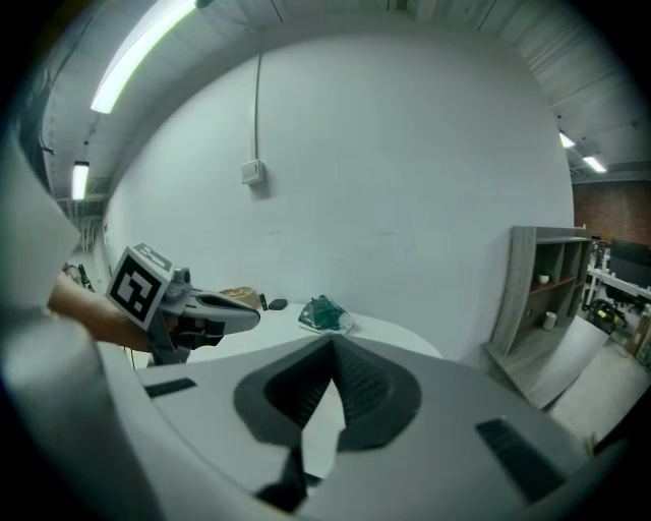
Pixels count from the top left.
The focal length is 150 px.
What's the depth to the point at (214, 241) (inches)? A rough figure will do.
approximately 28 inches
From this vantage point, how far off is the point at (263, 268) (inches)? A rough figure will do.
approximately 27 inches
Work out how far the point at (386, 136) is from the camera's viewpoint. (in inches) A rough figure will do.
approximately 19 inches
